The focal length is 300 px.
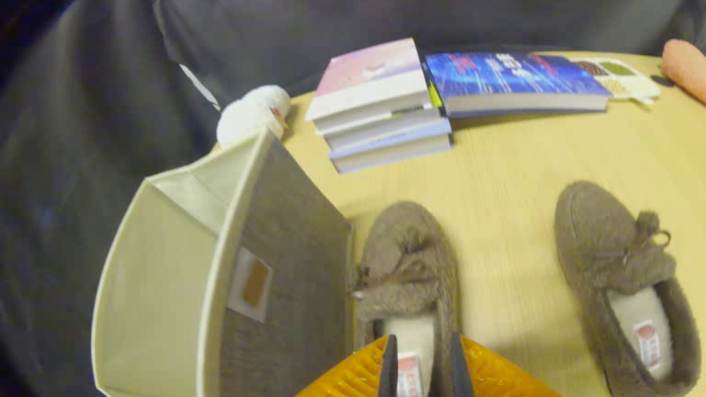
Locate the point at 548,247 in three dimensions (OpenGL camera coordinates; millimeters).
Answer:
(183, -51, -238)

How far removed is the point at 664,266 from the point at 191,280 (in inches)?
17.57

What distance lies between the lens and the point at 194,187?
0.272 m

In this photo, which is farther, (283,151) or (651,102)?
(651,102)

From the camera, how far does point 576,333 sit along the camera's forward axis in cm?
17.2

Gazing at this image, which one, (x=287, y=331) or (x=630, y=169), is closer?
(x=287, y=331)

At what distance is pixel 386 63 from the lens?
1.420 feet

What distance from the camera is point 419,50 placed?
2.279ft

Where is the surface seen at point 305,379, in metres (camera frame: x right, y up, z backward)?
(-0.043, -0.143, -0.176)

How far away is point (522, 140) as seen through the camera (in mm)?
348

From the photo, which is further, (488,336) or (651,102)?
(651,102)

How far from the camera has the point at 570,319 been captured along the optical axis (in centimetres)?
18.3

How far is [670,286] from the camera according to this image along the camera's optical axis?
0.377ft

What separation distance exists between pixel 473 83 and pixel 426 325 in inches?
13.83

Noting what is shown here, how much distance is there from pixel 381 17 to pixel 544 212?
66.3cm

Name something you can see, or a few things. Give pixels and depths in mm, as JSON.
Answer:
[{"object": "blue-covered book", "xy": [517, 84], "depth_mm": 346}]

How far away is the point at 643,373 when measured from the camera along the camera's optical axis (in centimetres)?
8.1

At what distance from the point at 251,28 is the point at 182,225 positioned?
2.049 ft
